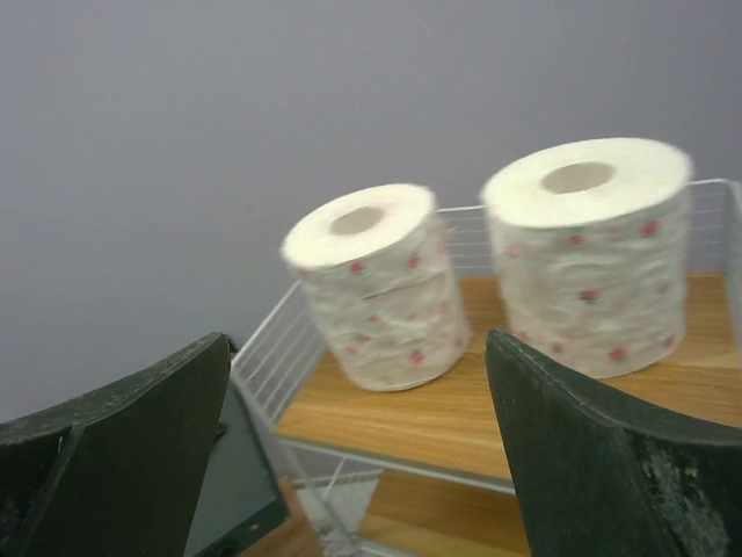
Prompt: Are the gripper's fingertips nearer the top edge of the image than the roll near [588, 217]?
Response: No

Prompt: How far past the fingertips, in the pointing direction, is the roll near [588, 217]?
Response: Roughly 0.088 meters

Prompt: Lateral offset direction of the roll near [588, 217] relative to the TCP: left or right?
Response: Right

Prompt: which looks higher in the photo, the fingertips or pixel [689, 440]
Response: The fingertips

